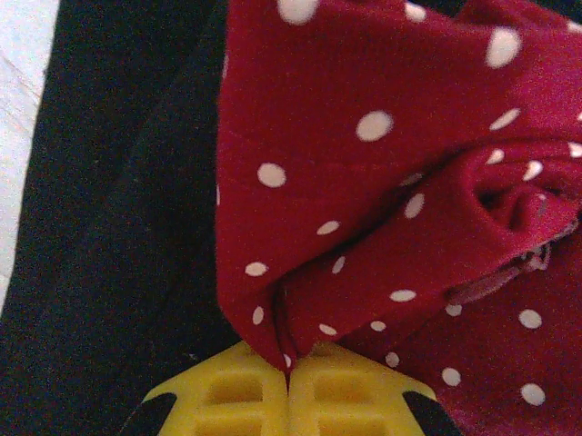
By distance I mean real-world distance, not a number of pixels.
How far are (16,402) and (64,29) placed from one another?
109mm

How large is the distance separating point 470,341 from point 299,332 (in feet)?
0.120

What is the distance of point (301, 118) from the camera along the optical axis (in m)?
0.042

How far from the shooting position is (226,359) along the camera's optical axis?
7.5cm

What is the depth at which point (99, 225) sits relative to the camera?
94 millimetres

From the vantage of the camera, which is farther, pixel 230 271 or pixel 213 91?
pixel 213 91

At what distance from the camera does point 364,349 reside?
82mm

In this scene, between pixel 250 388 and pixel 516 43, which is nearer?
pixel 516 43

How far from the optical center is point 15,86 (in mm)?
87

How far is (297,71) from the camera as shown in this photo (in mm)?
38

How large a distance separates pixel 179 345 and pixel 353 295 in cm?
6.3

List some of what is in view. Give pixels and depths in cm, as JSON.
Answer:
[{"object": "red skirt", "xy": [382, 182], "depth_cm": 5.0}, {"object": "black skirt", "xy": [109, 227], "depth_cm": 9.3}]

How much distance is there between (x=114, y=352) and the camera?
0.100 metres

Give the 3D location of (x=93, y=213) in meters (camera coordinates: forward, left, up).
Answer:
(0.099, 0.054, 0.001)

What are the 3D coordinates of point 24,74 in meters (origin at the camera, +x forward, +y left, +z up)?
(0.086, 0.064, 0.035)

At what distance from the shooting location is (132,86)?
8.9cm

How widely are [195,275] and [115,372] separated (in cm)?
3.8
